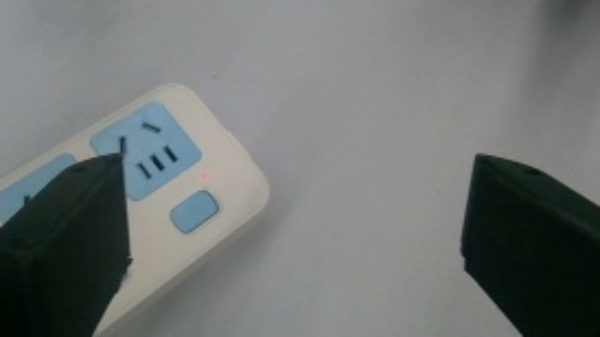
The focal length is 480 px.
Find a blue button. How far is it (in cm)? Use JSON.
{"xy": [198, 208], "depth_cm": 18.7}
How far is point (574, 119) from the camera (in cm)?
26.5
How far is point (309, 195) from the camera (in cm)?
22.7
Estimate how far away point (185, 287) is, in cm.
20.3
